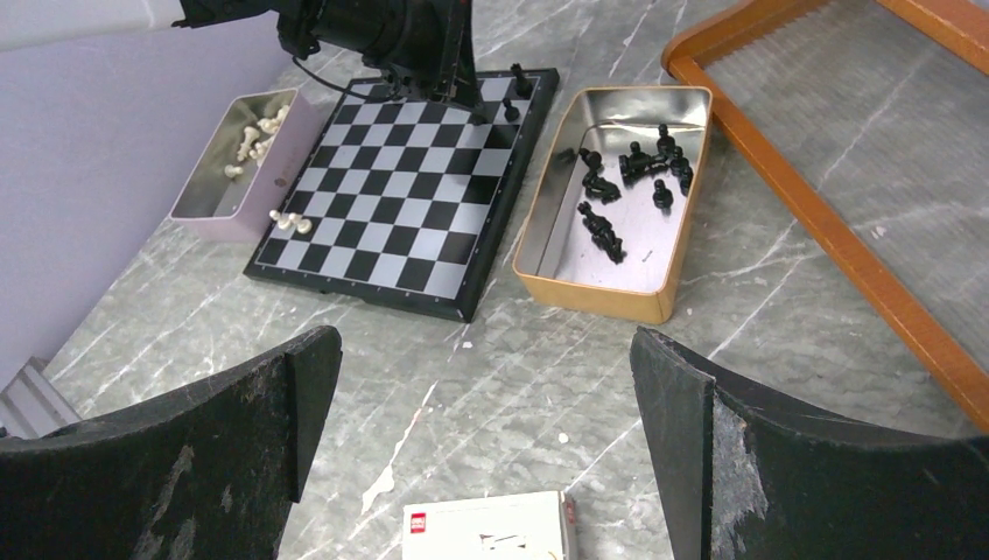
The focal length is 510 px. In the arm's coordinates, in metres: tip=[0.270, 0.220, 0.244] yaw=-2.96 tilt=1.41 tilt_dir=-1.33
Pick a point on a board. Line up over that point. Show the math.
Board: pixel (397, 186)
Going straight down, the gripper lands at: (613, 473)
Offset right in the picture ≈ -0.188 m
Offset up in the picture ≈ 0.286 m
Picture right, in the arm's axes = (cos(yaw), sin(yaw)) = (cos(-2.96), sin(-2.96)) = (-0.984, -0.181)
Picture up, in the arm's axes = (-sin(yaw), cos(yaw)) = (0.181, -0.984)
Move = offset right × picture right + offset up × picture up = -0.188 × (-0.984, -0.181) + 0.286 × (0.181, -0.984) = (0.237, -0.247) m
Target = tip + move = (0.270, 0.220) + (0.237, -0.247) = (0.507, -0.027) m
Length of the move = √(0.237² + (-0.247)²) = 0.342 m
Already lined up (within 0.02 m)? 0.342 ≥ 0.02, so no
